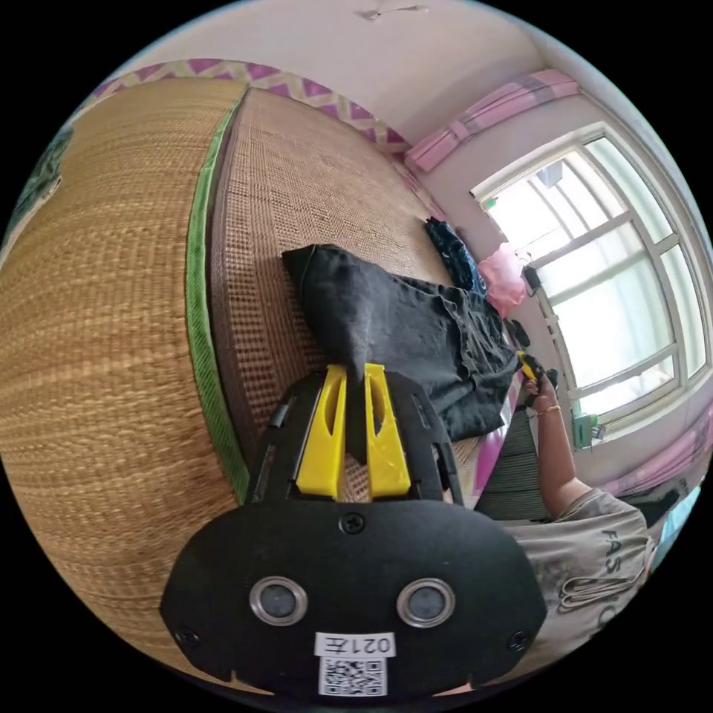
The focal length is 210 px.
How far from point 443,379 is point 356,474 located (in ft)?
0.686

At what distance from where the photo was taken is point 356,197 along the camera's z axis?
1.559 ft

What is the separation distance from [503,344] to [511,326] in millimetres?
917

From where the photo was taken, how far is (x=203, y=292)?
0.163m

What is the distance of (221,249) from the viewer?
0.188 meters

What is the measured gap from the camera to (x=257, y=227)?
23.3cm

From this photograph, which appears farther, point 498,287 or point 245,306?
point 498,287

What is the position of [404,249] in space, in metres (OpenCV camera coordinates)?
(0.125, -0.314, 0.521)

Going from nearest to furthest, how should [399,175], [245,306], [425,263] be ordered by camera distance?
[245,306] < [425,263] < [399,175]

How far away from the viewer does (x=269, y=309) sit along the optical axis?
21.0 cm

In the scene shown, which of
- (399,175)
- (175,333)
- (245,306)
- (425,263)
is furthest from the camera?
(399,175)

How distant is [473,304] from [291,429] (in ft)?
2.362

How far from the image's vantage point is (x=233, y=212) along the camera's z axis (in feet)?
0.696

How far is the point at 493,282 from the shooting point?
1.142m

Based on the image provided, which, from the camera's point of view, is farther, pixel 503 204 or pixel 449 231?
pixel 503 204

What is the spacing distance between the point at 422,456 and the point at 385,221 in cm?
63.1

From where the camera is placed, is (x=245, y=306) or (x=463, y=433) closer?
(x=245, y=306)

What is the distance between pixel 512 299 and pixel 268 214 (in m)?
1.494

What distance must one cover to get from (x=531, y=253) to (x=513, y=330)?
801mm

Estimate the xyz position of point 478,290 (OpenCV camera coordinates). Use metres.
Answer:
(0.510, -0.309, 0.779)

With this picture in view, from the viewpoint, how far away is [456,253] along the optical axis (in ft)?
2.228

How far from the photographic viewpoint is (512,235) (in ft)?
4.563

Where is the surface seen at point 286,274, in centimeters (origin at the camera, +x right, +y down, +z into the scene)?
(-9.0, -11.1, 23.9)
